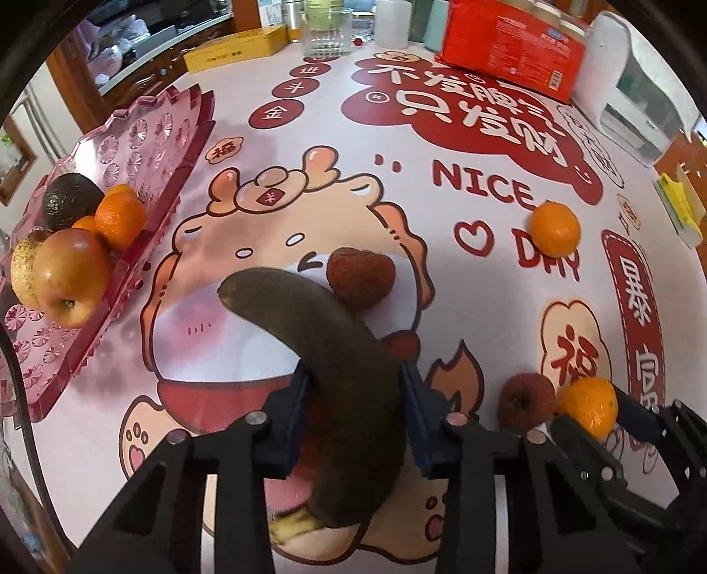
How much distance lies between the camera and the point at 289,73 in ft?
0.854

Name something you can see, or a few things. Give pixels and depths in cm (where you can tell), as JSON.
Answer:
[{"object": "white appliance", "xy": [640, 97]}, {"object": "glass", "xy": [324, 32]}, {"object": "pink tray", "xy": [146, 146], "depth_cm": 15.7}, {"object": "yellow box", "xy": [233, 48]}, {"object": "apple", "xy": [71, 277]}, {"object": "avocado", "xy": [68, 201]}]

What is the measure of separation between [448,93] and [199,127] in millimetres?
290

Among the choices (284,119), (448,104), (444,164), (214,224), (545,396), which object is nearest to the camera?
(545,396)

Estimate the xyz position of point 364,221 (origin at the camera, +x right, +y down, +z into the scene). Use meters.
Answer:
(0.008, -0.047, 0.161)

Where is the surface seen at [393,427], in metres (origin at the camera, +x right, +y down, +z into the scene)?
(0.017, 0.052, 0.101)

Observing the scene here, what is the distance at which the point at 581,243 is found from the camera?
0.163 meters

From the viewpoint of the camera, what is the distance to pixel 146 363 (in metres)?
0.125

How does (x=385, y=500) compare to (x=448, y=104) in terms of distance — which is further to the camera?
(x=448, y=104)

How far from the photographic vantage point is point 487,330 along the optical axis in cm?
13.6

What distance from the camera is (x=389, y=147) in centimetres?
19.0

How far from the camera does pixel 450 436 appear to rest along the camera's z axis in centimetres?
7.1

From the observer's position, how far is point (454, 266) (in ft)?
0.494

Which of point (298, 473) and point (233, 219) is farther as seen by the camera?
point (233, 219)

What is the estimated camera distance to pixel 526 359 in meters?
0.130

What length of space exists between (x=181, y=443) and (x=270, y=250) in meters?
0.116

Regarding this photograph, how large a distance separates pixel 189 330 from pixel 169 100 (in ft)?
0.615

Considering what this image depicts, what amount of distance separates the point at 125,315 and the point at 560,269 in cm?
30.4
